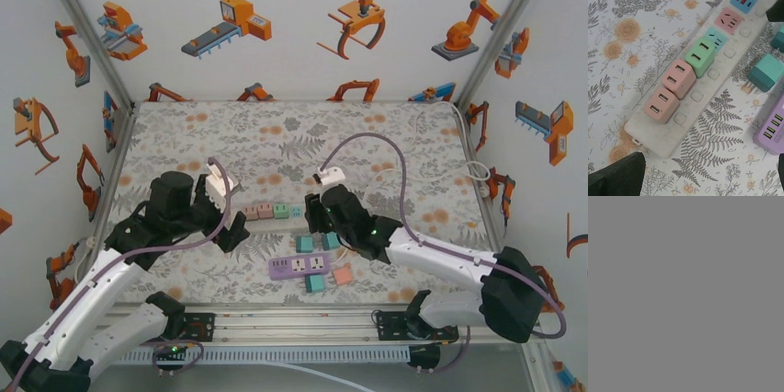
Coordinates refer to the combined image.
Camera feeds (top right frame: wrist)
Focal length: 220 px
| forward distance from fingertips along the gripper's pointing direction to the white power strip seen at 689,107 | 0.147 metres. |
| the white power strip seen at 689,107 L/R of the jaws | Left. |
